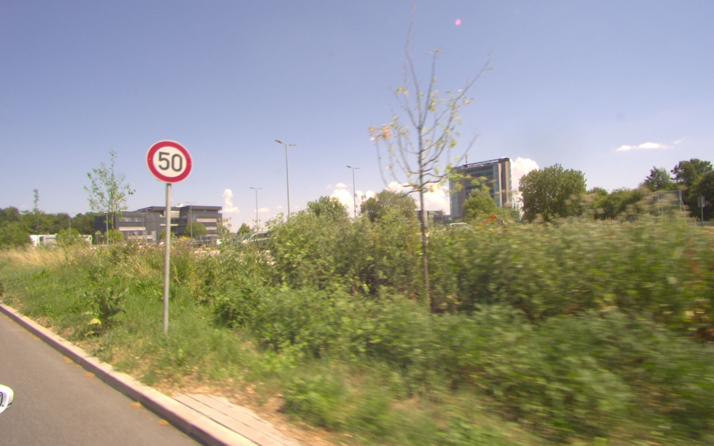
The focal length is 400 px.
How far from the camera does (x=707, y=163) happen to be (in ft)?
211

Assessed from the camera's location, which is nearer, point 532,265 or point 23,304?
point 532,265

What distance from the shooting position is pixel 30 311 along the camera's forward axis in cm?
819

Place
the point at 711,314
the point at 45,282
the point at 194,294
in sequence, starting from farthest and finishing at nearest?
the point at 45,282 → the point at 194,294 → the point at 711,314

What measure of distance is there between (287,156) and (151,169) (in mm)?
35431

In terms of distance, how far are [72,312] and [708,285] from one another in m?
9.67

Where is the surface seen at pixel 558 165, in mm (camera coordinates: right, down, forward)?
(21871, -6038, 42980)

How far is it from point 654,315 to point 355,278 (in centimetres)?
433

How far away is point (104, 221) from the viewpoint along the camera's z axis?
16.0 metres

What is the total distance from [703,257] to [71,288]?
1181 centimetres

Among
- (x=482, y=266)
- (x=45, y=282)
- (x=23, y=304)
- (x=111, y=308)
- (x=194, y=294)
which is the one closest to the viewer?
(x=482, y=266)

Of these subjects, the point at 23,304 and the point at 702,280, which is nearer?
the point at 702,280

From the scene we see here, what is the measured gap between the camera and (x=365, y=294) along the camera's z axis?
696cm

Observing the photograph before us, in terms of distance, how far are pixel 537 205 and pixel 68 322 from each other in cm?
4612

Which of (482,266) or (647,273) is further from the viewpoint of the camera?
(482,266)

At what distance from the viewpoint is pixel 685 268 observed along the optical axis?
12.2 feet

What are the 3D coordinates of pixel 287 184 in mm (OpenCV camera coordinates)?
(-6842, -3686, 40023)

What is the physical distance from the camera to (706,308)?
3750 mm

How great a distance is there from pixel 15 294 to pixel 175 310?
6195 mm

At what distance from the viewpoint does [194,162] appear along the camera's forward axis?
594 cm

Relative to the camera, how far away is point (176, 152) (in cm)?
578

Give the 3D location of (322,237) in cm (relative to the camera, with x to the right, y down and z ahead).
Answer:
(-72, 30, 834)

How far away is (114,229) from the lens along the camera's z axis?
646 inches
